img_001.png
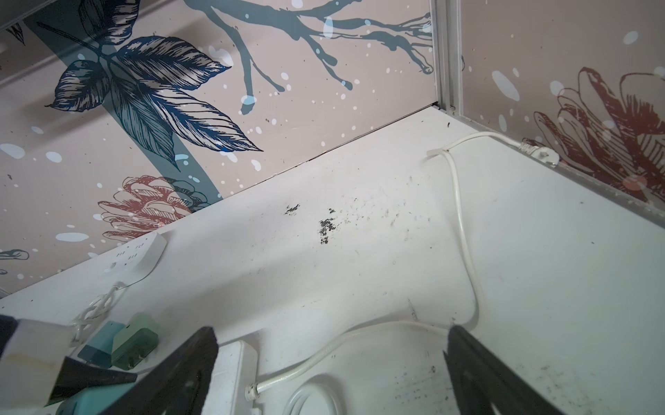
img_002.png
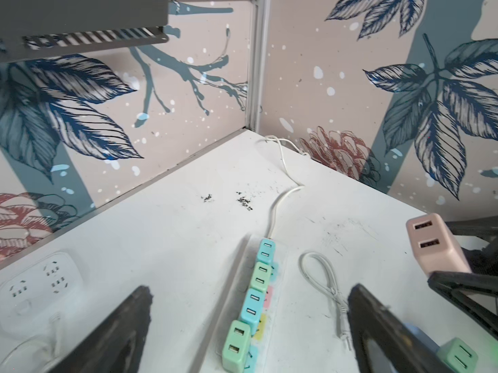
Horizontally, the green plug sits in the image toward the right.
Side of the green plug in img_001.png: left.
